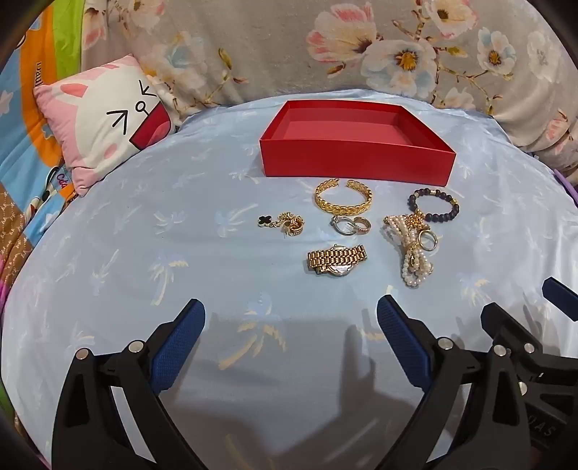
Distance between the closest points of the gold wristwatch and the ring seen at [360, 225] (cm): 2.2 centimeters
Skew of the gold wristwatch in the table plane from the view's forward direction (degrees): 83°
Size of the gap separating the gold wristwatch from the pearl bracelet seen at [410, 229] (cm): 2.7 centimeters
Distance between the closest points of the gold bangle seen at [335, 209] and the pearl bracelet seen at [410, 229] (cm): 2.9 centimeters
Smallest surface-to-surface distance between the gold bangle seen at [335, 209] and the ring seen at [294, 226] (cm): 2.6 centimeters
